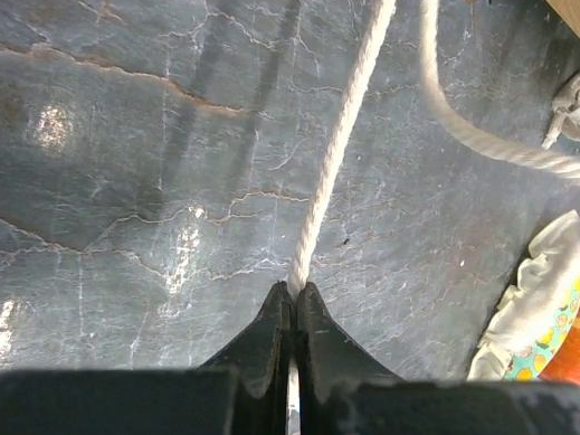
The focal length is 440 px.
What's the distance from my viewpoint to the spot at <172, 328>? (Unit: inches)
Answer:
6.8
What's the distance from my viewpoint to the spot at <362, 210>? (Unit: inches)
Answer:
9.5
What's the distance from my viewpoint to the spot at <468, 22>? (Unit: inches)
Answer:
10.1
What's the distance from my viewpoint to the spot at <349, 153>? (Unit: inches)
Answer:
8.5
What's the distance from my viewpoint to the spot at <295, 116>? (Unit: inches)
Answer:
7.2
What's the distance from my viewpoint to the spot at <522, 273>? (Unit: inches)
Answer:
19.8
